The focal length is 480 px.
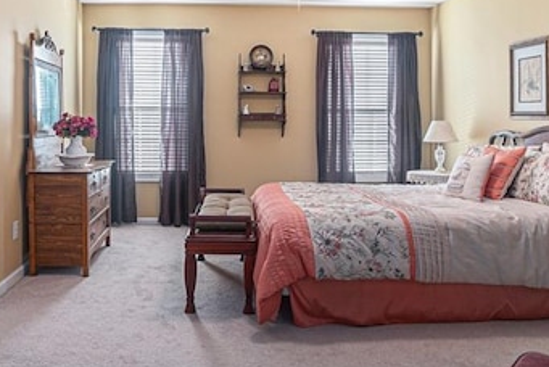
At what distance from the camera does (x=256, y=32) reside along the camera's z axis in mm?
5647

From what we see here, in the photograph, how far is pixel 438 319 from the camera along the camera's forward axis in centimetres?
312

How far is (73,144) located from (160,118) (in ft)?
5.58

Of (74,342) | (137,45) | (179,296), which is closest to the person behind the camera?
(74,342)

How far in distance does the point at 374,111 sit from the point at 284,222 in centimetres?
340

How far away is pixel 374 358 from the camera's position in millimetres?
2675

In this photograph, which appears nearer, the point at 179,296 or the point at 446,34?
the point at 179,296

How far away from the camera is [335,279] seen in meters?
2.95

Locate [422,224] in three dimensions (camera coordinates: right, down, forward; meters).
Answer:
(0.88, 0.23, 3.05)

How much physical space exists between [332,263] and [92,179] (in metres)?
2.22

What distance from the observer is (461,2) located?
17.4 feet

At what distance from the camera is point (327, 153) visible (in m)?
5.81

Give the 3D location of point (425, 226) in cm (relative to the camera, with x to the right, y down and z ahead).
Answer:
(90, 24, 304)

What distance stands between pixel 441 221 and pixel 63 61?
3886 mm

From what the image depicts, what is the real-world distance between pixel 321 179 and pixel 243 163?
941 millimetres

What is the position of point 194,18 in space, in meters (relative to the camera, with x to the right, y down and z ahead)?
(-0.97, -1.99, 5.51)

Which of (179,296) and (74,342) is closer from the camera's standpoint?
(74,342)

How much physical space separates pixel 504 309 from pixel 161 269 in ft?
8.17

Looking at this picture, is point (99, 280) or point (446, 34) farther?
point (446, 34)

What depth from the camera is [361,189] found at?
433cm

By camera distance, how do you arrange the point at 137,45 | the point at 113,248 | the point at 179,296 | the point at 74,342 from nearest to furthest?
the point at 74,342
the point at 179,296
the point at 113,248
the point at 137,45

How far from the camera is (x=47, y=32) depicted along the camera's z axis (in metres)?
4.12

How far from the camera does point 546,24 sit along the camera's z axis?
4048 millimetres
